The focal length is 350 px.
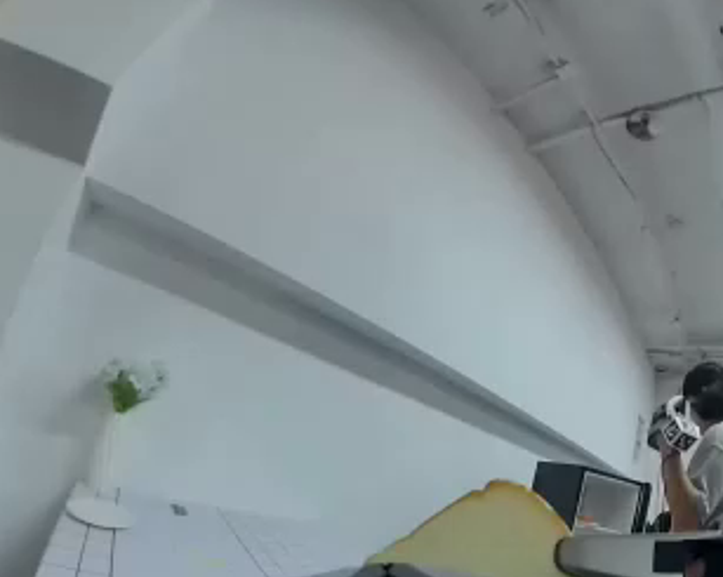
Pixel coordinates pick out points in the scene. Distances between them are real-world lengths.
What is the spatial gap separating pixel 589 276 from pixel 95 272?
2598 millimetres

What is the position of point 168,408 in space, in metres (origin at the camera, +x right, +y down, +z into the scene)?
(-0.490, 0.275, 0.803)

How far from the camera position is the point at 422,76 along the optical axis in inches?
55.89

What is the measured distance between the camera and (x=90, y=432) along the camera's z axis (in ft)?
2.242

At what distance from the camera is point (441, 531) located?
0.200 m

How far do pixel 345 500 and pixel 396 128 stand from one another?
1.293m

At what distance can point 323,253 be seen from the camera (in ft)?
3.304

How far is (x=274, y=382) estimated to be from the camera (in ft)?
3.204

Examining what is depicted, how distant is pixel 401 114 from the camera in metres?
1.299

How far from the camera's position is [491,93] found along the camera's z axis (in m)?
1.794

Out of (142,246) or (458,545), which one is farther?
(142,246)

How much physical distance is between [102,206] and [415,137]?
3.337 feet

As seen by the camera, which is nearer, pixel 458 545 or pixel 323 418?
pixel 458 545

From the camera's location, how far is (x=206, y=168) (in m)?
0.834

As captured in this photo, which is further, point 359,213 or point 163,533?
point 359,213

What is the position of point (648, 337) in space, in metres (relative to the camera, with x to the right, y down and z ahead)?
(2.853, 0.325, 2.922)

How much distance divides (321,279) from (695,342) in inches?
149.09

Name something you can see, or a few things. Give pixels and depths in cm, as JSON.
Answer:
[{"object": "bread", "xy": [479, 535], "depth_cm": 19.1}, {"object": "plant", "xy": [125, 389], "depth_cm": 67.1}, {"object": "plate", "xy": [102, 509], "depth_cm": 57.3}]
